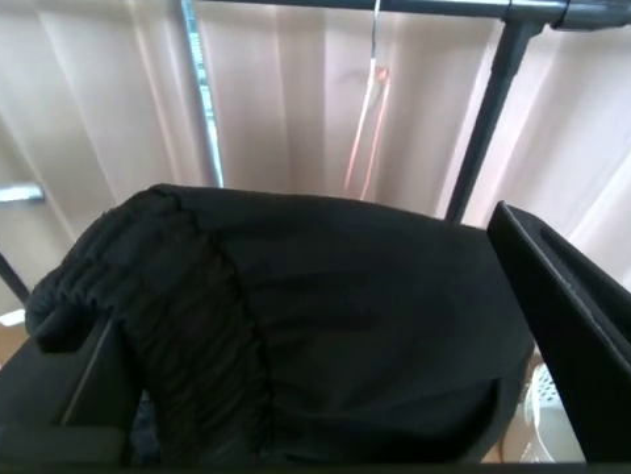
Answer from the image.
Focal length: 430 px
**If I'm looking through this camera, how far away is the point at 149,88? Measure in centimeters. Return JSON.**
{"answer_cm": 66.0}

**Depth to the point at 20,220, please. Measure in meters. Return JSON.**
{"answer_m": 0.969}

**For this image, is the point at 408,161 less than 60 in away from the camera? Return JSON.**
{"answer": true}

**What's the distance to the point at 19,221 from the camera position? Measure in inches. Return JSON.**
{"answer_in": 38.1}

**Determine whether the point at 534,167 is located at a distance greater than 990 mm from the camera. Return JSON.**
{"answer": false}

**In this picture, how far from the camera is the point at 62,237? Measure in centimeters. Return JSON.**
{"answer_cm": 99.6}

